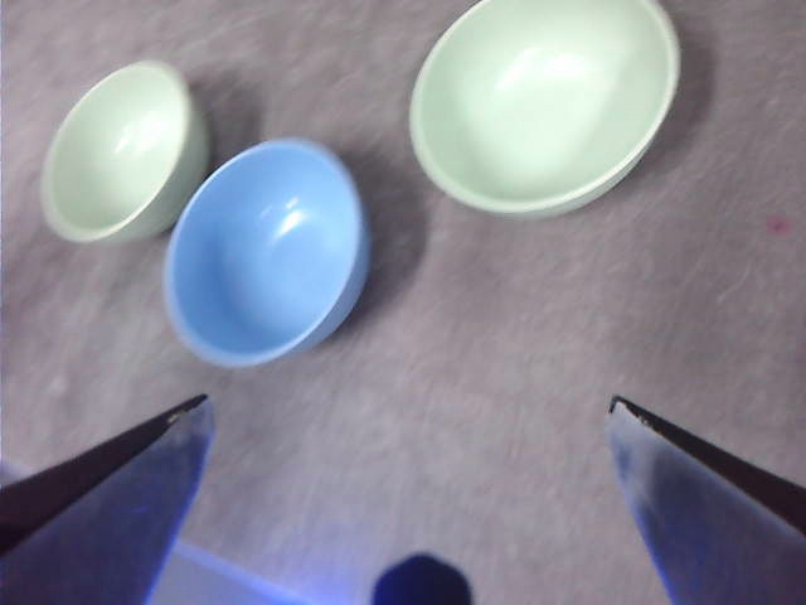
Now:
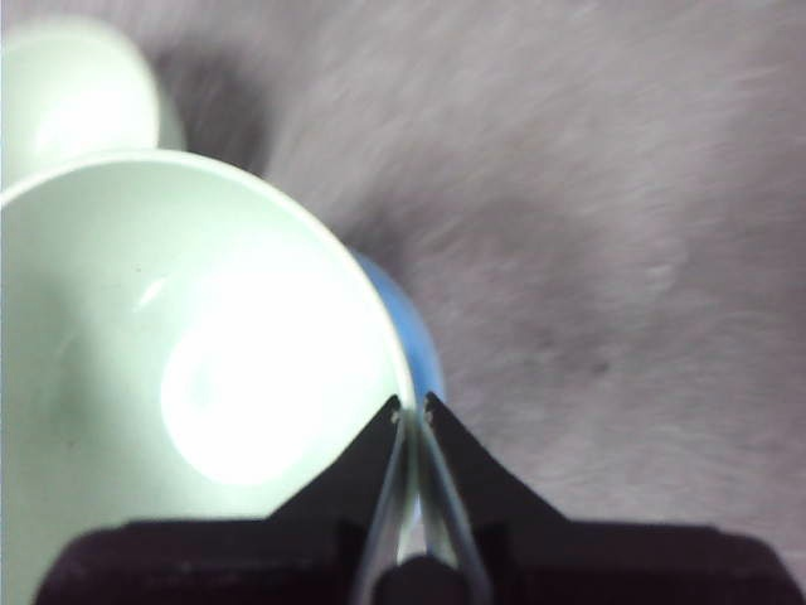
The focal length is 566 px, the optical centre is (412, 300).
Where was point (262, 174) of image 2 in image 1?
[259, 139]
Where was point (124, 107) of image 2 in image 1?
[167, 114]
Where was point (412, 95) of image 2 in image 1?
[347, 65]
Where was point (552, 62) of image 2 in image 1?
[430, 21]
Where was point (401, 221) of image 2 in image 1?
[348, 142]
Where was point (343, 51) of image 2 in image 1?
[301, 51]
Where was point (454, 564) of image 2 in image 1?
on the gripper
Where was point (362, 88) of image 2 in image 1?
[315, 70]
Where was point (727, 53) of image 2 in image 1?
out of view
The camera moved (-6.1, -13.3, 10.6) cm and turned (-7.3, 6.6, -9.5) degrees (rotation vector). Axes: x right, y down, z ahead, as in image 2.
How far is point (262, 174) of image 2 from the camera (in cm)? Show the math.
Same point in image 1: (259, 139)
Lens distortion: small
Corrected for the turn = (259, 139) rotated by (7.3, -6.6, 9.5) degrees = (215, 19)
Disparity in y = 19 - 174 = -155 px
Pixels from centre = 19 - 300 = -281 px
Depth = (focal length * move down - pixels from centre * move ahead) / disparity = (566 * (-13.3) - (-281) * 10.6) / (-155) = (-7527.8 - (-2978.6)) / (-155) = -4549.2 / (-155) = 29.3 cm
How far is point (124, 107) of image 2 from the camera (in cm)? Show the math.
Same point in image 1: (167, 114)
Lens distortion: small
Corrected for the turn = (167, 114) rotated by (7.3, -6.6, 9.5) degrees = (113, -33)
Disparity in y = -33 - 107 = -140 px
Pixels from centre = -33 - 300 = -333 px
Depth = (focal length * move down - pixels from centre * move ahead) / disparity = (566 * (-13.3) - (-333) * 10.6) / (-140) = (-7527.8 - (-3529.8)) / (-140) = -3998 / (-140) = 28.6 cm
